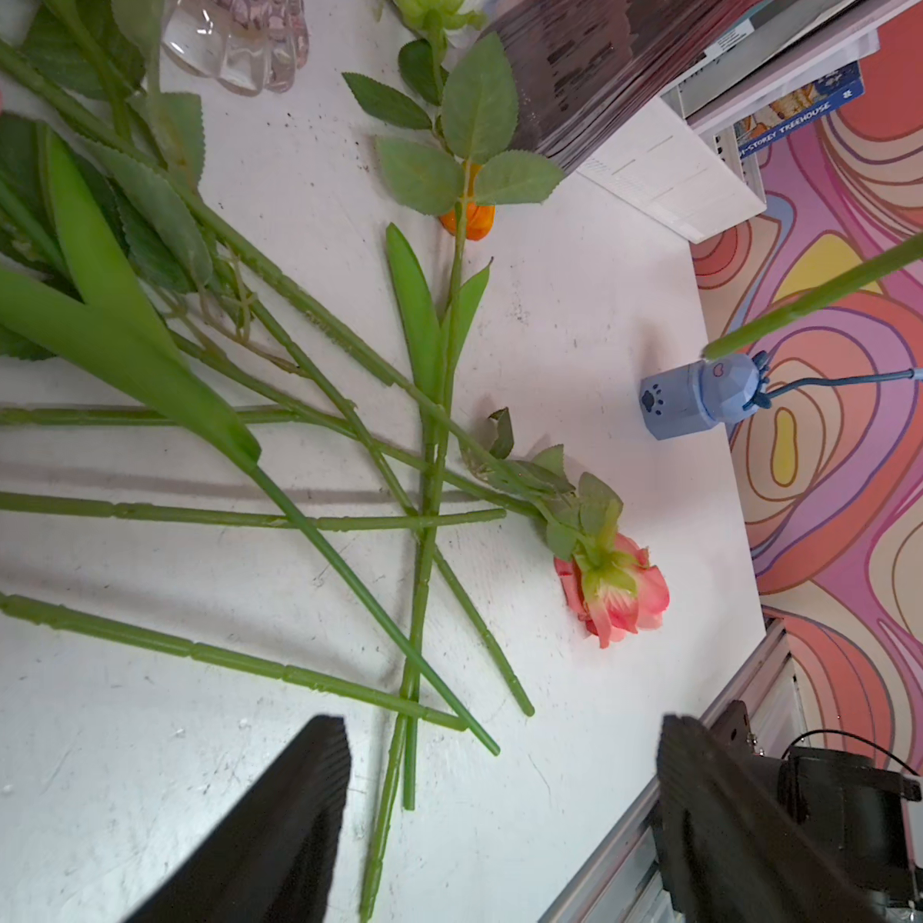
Along the tool axis, the green stem at <74, 623> sits beyond the tool tip by 6.0 cm.
For the fingers to line up with the green stem at <74, 623>, the hand should shift 13.4 cm to the left.
